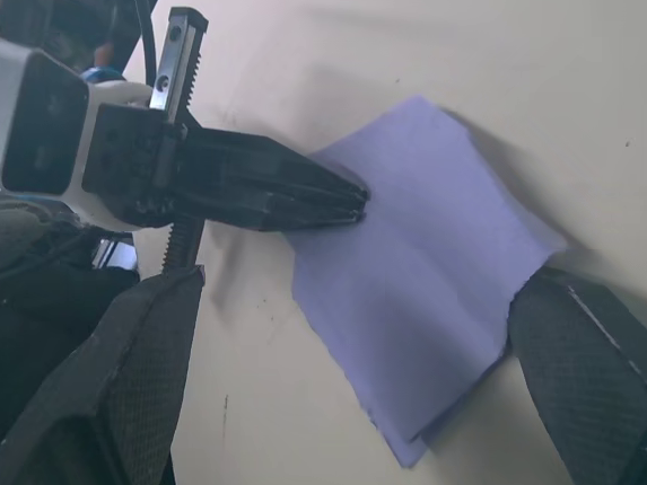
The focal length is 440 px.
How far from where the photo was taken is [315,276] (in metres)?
0.164

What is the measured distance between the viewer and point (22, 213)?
0.266 m

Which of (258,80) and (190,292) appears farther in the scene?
(258,80)

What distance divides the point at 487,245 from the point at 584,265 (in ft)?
0.068

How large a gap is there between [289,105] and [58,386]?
0.605 feet

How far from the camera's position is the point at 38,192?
140 mm

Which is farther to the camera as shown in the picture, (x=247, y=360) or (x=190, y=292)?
(x=247, y=360)

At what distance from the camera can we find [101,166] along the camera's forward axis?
0.537 feet

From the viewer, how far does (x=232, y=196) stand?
0.165 metres

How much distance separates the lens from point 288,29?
24.2cm

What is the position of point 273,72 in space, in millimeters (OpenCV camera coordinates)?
(-28, -94, 241)

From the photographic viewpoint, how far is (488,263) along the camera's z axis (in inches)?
4.20

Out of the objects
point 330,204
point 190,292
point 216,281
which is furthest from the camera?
point 216,281

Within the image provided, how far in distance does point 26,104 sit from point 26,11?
3.1 cm

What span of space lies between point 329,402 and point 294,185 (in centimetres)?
7.3

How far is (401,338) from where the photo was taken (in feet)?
0.401

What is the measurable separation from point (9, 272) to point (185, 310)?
24.8 centimetres

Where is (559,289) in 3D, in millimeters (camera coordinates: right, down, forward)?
(42, 8, 79)

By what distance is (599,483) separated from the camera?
6.9 cm

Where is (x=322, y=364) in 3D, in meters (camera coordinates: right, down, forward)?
(0.000, 0.041, 0.152)

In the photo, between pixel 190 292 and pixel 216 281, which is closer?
pixel 190 292

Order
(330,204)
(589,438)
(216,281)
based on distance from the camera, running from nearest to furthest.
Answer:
(589,438) < (330,204) < (216,281)

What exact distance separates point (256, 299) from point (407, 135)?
9.7 centimetres
